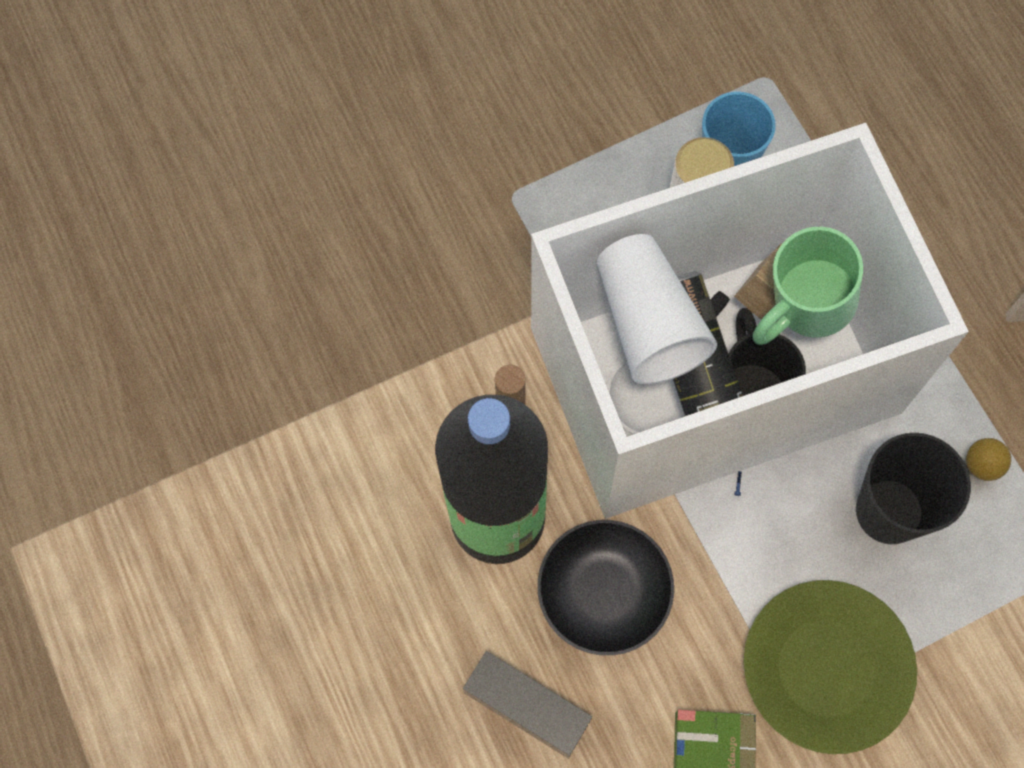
estimated depth of the plate at pixel (830,667) - 4 feet
estimated depth of the cup at pixel (912,489) - 4 feet
estimated depth of the mug at pixel (813,282) - 4 feet
estimated depth of the block at pixel (527,704) - 4 feet
estimated depth of the surface at (143,431) - 7 feet
estimated depth of the surface at (105,418) - 7 feet
less depth (the surface at (446,1) vs the surface at (895,665)) - The surface at (895,665)
